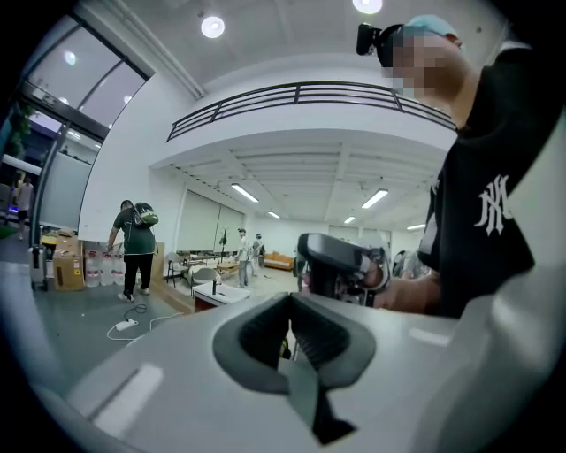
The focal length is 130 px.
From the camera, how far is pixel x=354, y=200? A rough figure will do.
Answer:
Its depth is about 146 inches.
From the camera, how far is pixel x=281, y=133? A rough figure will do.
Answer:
Its depth is about 52 inches.
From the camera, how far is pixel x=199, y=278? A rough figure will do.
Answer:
Its depth is about 86 inches.
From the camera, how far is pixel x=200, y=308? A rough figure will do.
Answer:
Its depth is about 53 inches.
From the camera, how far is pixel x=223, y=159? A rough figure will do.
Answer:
Its depth is about 83 inches.
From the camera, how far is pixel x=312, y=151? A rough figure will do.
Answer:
Its depth is about 75 inches.
